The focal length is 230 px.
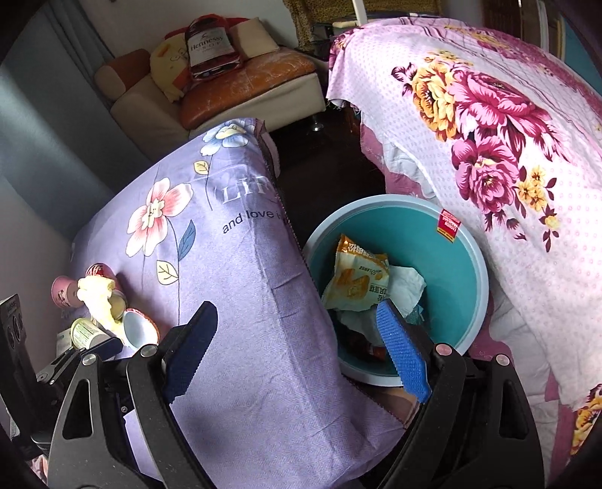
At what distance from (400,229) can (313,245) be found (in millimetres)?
142

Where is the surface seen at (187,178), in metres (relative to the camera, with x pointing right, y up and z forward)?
(-0.189, 0.111, 0.359)

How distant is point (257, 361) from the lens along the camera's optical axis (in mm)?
184

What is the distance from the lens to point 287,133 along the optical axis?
1.188 metres

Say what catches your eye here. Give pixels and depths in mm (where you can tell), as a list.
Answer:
- bottle-printed bag (211, 45)
- orange seat cushion (245, 83): 800 mm
- pink floral cover (508, 151)
- orange snack packet (356, 278): 340 mm

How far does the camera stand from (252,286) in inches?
8.59

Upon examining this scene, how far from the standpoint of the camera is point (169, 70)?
2.684ft

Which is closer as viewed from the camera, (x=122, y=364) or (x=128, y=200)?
(x=122, y=364)

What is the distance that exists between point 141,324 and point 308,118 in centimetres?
119.3

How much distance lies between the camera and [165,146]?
850mm

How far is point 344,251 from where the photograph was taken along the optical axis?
0.320 metres

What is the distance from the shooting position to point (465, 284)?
244 mm

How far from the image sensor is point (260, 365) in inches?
7.11

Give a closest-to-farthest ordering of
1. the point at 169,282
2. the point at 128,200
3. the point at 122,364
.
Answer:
1. the point at 122,364
2. the point at 169,282
3. the point at 128,200

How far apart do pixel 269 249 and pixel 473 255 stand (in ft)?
0.797

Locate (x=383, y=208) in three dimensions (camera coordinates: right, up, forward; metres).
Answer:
(0.118, 0.046, 0.298)

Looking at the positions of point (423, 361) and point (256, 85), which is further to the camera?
point (256, 85)

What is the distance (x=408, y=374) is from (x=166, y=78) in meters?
1.388
